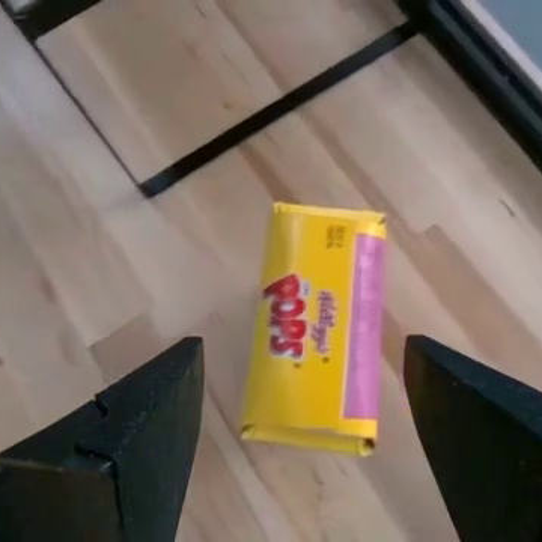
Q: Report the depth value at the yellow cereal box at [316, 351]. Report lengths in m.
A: 0.142 meters
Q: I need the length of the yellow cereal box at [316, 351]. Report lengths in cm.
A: 7.1 centimeters
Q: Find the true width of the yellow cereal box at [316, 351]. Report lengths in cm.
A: 3.7 centimeters
